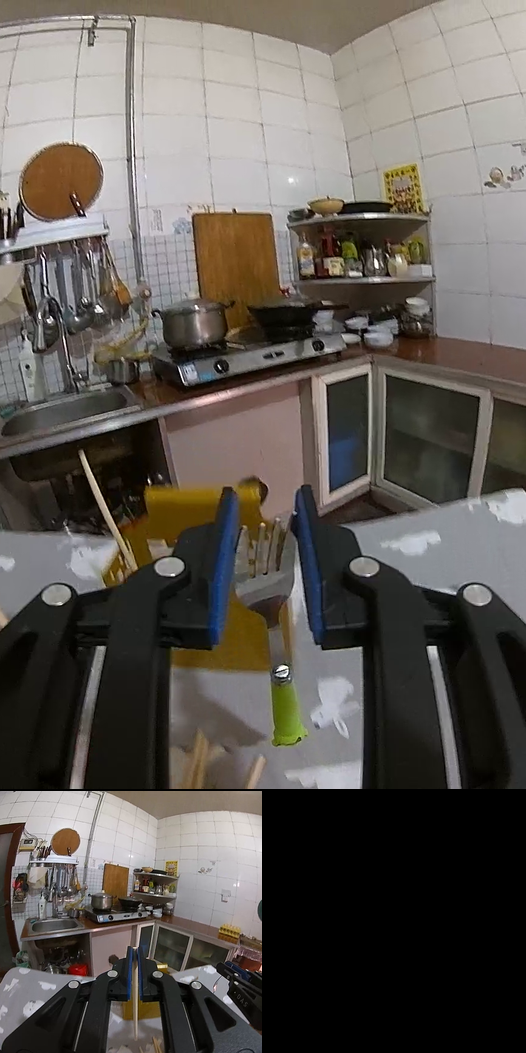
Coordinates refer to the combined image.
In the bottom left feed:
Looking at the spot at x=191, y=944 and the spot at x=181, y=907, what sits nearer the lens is the spot at x=191, y=944.
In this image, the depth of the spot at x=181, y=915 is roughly 1.95 m.
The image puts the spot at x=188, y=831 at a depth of 1.55 m.
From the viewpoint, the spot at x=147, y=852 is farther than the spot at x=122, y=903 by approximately 0.48 m.
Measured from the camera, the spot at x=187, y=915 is 1.86 m away.
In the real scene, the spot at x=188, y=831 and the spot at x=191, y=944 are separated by 1.86 m, point to point.
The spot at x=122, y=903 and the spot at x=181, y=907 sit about 1.00 m from each other.
